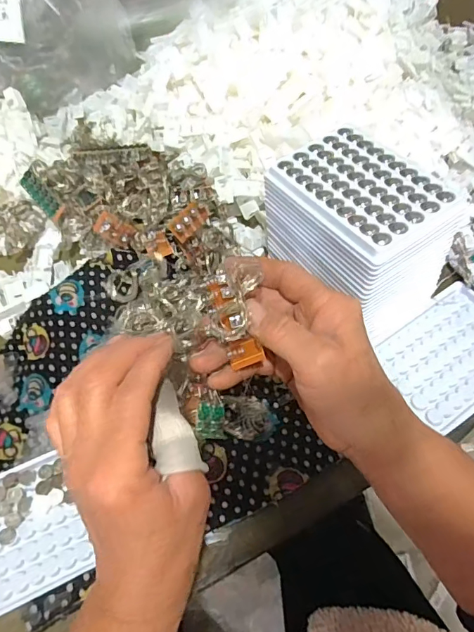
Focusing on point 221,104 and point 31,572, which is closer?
point 31,572

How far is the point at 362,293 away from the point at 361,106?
0.795 ft

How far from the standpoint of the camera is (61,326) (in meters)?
0.406

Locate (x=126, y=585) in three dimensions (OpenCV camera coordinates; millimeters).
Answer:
(-54, 133, 224)

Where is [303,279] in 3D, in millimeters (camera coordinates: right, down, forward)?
(41, -23, 281)

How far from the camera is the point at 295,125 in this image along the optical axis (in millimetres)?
461

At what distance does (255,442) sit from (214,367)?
0.114 metres

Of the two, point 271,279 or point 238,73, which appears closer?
point 271,279

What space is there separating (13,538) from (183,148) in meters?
0.406

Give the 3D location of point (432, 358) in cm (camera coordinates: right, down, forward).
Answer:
(16.8, 3.7, 39.2)

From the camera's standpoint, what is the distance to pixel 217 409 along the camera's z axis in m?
0.287

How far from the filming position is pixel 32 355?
413 millimetres

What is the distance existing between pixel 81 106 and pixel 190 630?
90.8 cm

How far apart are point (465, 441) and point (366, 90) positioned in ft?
2.772

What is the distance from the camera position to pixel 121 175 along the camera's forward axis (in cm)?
45.7

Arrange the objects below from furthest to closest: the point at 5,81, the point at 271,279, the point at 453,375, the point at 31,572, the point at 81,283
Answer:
the point at 5,81
the point at 81,283
the point at 453,375
the point at 31,572
the point at 271,279

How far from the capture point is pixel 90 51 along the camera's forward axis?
2.101 ft

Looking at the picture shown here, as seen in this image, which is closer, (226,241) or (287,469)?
(287,469)

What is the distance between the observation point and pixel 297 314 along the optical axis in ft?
0.933

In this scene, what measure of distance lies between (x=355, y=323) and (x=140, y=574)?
170 millimetres

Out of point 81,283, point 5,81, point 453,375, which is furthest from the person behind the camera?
point 5,81

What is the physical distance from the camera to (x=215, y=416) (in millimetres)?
285

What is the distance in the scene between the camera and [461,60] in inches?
24.18
